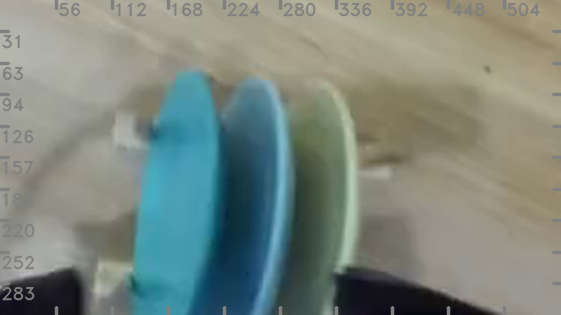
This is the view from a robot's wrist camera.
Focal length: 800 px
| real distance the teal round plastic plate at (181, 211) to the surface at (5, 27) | 12.9 cm |
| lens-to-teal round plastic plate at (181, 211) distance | 29.8 cm |
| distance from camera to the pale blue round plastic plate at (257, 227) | 25.7 cm |
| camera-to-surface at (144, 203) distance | 35.0 cm |
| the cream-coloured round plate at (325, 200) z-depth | 26.0 cm |
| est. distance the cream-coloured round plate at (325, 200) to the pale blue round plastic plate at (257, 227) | 2.3 cm |
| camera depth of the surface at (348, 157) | 25.5 cm |
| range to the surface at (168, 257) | 30.3 cm |
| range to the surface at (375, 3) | 38.4 cm |
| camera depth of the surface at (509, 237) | 39.1 cm |
